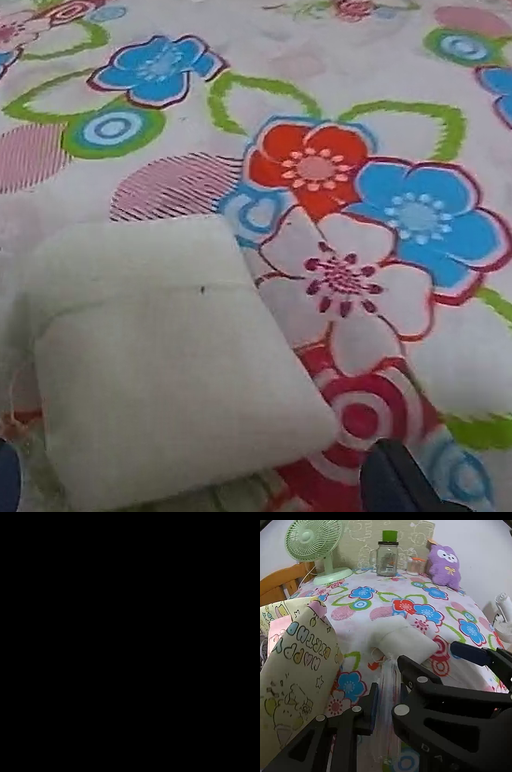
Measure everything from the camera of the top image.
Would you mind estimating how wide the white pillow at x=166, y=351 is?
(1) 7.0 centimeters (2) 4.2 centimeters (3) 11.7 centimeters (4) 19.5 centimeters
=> 1
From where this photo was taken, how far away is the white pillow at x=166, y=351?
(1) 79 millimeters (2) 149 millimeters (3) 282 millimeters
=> 2
